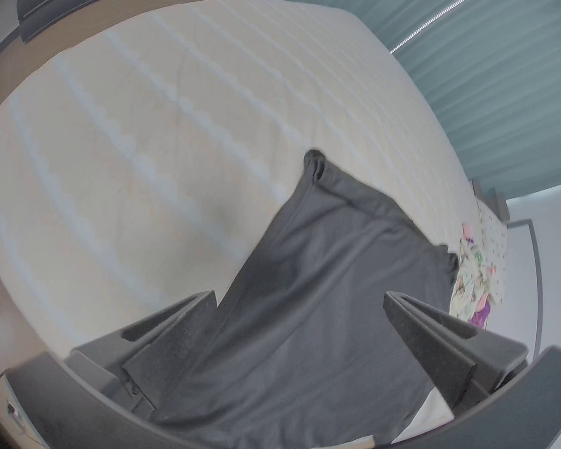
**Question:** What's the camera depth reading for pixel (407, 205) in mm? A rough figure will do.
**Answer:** 327

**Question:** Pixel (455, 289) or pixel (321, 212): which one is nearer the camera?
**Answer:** pixel (321, 212)

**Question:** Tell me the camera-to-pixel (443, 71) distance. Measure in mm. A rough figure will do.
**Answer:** 678

